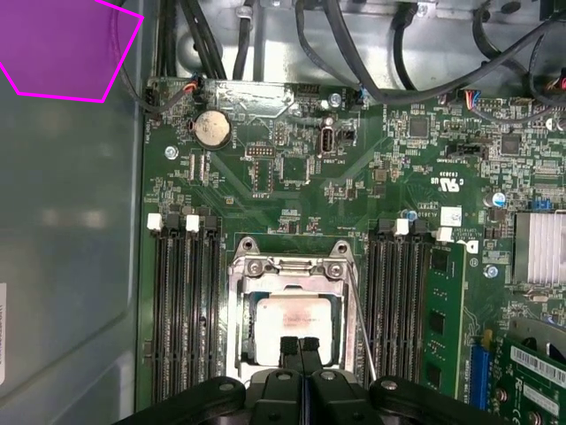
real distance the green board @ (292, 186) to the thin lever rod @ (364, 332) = 9.6 centimetres
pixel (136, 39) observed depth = 19.2 centimetres
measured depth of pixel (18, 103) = 10.1 centimetres
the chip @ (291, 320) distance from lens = 20.0 centimetres
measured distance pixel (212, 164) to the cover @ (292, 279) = 8.1 centimetres
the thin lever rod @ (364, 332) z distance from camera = 20.7 centimetres
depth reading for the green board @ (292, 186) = 20.7 centimetres
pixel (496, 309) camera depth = 21.3 centimetres
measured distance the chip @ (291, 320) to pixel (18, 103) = 15.8 centimetres
